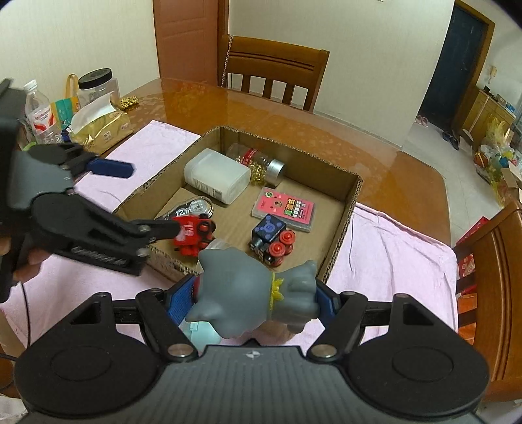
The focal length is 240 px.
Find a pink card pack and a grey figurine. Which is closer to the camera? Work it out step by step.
Pink card pack: at (294, 211), depth ≈ 34.6 cm
Grey figurine: at (240, 293), depth ≈ 11.1 cm
Compare the depths: 11.1 < 34.6
Answer: grey figurine
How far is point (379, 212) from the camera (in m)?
0.38
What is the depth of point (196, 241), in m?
0.29
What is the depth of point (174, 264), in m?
0.23
